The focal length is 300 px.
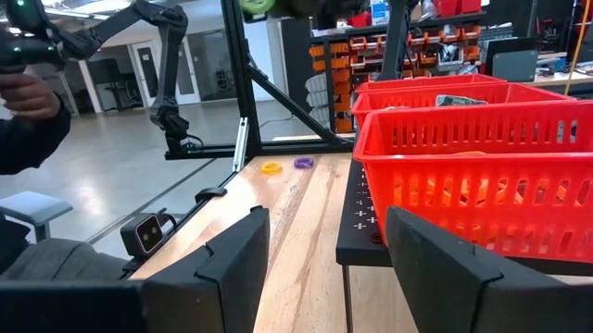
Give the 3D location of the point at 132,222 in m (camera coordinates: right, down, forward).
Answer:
(-0.243, 0.080, 0.439)

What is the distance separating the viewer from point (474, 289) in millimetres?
61

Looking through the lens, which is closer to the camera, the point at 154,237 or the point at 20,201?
the point at 154,237

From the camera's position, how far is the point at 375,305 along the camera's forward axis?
315 millimetres

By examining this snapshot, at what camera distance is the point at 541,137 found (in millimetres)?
218

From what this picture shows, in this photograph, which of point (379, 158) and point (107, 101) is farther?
point (107, 101)

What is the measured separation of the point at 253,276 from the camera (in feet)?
0.273

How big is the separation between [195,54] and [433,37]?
3411 millimetres

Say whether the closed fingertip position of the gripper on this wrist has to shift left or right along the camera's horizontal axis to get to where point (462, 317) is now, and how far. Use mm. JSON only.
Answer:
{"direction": "right", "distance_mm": 25}

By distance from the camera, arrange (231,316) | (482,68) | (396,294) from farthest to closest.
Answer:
(482,68), (396,294), (231,316)

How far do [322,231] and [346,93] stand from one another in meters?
2.718

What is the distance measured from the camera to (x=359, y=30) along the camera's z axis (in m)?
2.600

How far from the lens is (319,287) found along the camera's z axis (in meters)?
0.350

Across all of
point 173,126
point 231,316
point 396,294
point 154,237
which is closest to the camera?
point 231,316

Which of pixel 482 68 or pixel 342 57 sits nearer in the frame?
pixel 482 68

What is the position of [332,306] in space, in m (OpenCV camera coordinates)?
(0.036, 0.147, 0.320)

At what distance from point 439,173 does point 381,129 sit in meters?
0.095

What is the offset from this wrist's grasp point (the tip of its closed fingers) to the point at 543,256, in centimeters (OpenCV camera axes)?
(12.4, 3.0, 5.6)

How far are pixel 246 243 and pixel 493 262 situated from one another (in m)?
0.057

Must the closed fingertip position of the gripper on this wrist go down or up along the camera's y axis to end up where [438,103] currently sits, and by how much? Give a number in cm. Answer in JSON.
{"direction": "up", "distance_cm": 8.5}

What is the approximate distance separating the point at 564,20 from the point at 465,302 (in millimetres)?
4863

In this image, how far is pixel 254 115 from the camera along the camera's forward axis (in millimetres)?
807

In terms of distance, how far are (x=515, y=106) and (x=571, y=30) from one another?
466.3 cm

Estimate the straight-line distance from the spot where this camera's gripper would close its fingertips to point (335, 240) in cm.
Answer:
33.8

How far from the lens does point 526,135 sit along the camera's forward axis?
0.220m

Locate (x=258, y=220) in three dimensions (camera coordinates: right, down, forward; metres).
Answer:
(-0.012, 0.016, 0.093)

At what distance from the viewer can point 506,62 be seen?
6.246 ft
